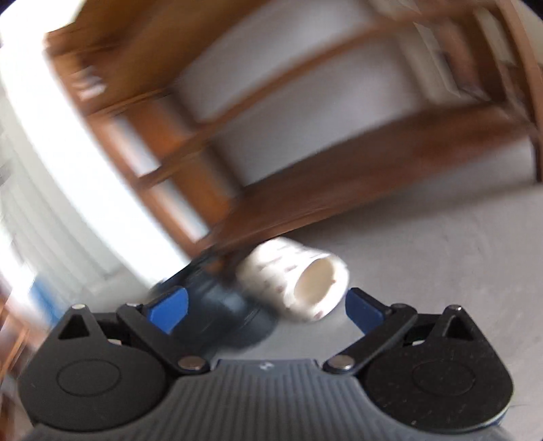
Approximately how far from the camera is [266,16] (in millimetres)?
400

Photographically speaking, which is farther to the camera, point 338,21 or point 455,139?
point 338,21

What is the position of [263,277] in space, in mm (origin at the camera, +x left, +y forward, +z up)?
(14, 357, -64)

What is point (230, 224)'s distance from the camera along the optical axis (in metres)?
0.538

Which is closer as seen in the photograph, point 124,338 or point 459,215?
point 124,338

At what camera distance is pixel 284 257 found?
366 mm

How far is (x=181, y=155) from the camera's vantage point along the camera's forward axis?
36.6 cm

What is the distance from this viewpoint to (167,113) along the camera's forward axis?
50.6 centimetres

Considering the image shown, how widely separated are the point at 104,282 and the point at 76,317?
64.2cm

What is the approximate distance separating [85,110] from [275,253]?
1.450ft

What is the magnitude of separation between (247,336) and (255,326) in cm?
2.0

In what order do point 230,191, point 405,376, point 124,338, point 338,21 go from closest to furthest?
point 405,376
point 124,338
point 338,21
point 230,191

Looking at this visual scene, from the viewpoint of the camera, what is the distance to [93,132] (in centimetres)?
35.7

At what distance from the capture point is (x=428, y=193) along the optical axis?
0.393 meters

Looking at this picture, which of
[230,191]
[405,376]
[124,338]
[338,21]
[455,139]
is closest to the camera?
[405,376]

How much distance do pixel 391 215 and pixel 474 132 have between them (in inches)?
8.28

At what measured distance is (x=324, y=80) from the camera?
47.9 cm

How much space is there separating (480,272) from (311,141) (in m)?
0.472

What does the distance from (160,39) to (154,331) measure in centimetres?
44.5

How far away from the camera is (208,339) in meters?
0.331

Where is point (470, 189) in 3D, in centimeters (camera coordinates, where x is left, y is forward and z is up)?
(-33.4, 33.2, 7.2)

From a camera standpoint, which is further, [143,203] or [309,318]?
[143,203]

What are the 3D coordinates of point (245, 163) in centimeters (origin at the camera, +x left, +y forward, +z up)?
(7.3, 65.5, 18.4)
